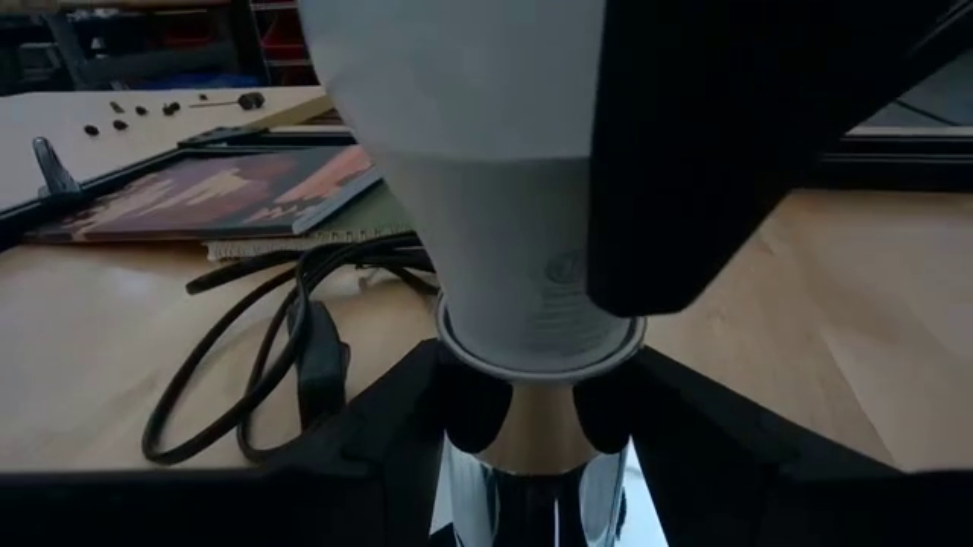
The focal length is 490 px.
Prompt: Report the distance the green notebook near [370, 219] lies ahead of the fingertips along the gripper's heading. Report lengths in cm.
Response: 18.6 cm

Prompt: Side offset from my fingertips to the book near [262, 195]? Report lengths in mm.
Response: Left by 161 mm

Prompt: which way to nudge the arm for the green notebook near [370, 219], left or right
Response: Left

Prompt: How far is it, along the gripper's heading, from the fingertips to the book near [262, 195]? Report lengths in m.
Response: 0.224 m

